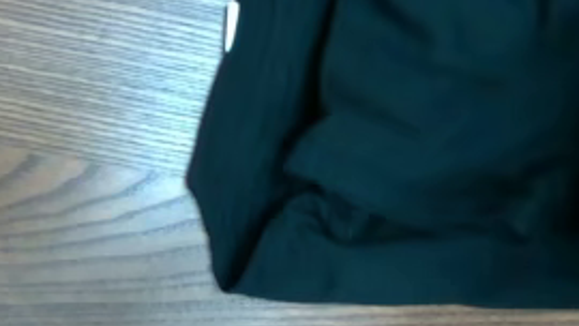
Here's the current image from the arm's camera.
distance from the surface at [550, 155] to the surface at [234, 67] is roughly eighteen centimetres
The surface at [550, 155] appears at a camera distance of forty-one centimetres.
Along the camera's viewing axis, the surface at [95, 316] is thirty-six centimetres out.
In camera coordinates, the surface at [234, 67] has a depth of thirty-seven centimetres.
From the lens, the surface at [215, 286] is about thirty-seven centimetres away.
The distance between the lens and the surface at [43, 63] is thirty-five centimetres.
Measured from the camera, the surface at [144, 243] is thirty-six centimetres away.
